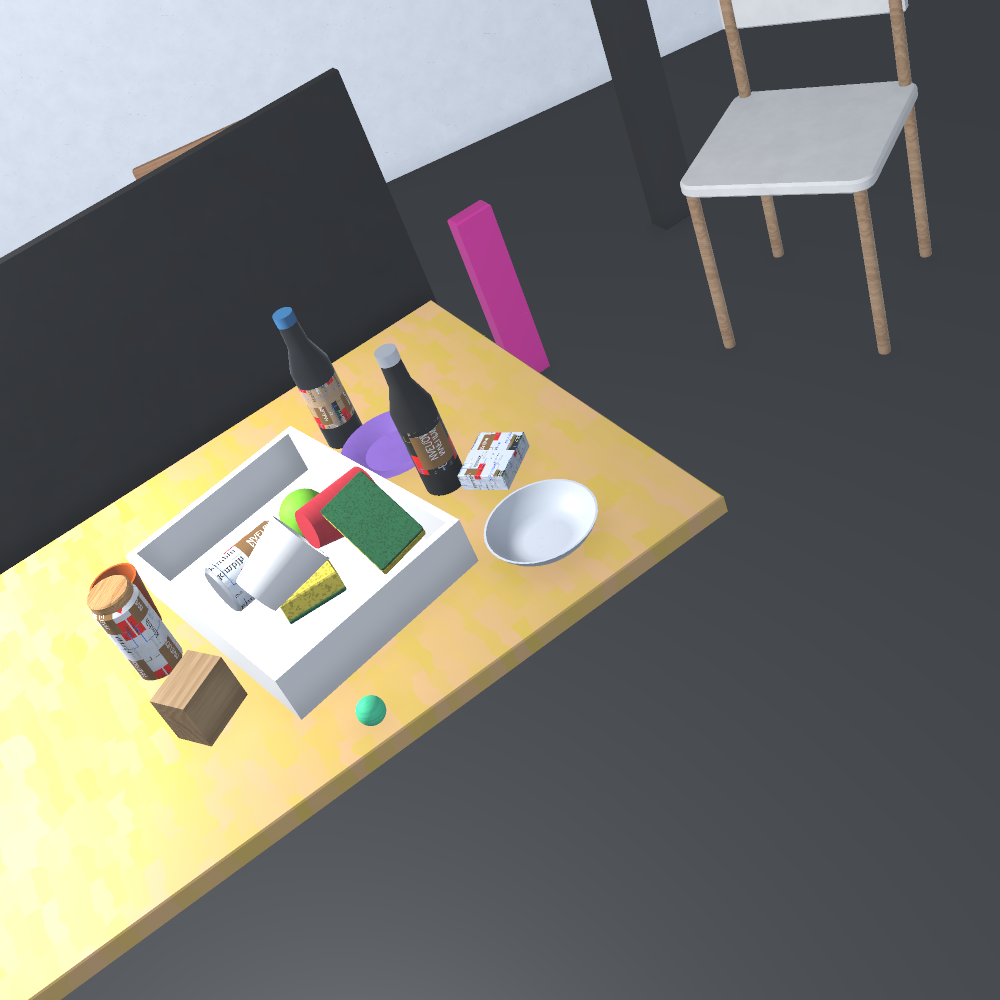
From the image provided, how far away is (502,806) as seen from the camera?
2337 millimetres

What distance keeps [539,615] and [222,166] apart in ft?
2.78

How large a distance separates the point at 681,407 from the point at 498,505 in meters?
1.46

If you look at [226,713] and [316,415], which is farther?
[316,415]

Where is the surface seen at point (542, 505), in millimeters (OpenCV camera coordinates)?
(55, 7, 1647)

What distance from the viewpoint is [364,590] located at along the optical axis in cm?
165.2

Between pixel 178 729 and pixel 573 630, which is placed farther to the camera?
pixel 573 630

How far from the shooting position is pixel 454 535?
1584 millimetres

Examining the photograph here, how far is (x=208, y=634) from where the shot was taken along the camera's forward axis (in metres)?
1.64

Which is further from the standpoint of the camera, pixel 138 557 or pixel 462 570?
pixel 138 557

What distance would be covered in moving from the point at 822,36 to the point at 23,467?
3229mm

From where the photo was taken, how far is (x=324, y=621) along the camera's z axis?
5.356 feet

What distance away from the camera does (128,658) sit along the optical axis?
1629 mm

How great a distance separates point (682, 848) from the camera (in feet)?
7.07

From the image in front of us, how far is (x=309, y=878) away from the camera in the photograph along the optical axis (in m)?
2.36

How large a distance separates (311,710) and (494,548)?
0.30m

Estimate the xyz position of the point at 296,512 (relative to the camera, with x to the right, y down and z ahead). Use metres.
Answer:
(-0.263, 0.016, 1.638)
